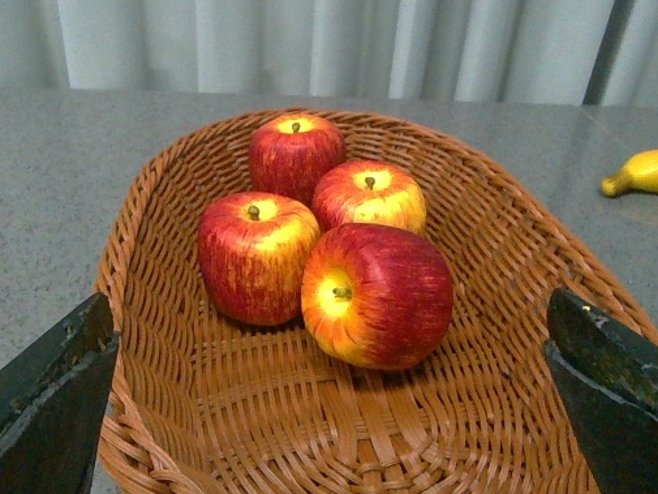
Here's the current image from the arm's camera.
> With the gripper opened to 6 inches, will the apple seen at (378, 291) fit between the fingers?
yes
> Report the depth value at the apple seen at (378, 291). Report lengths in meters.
0.220 meters
